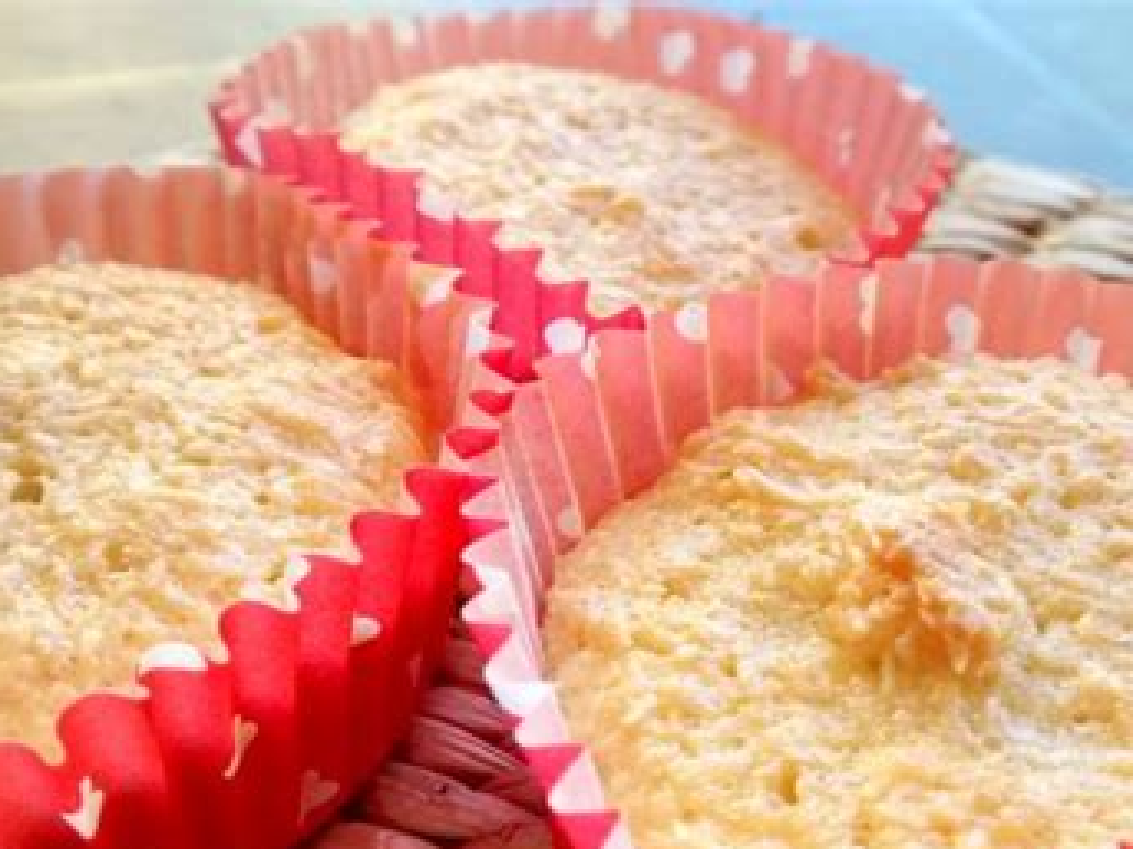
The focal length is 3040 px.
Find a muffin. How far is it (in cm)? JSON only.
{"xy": [606, 176], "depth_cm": 35.4}
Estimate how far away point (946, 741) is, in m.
0.268
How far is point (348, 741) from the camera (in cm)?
28.4
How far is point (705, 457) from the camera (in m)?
0.300
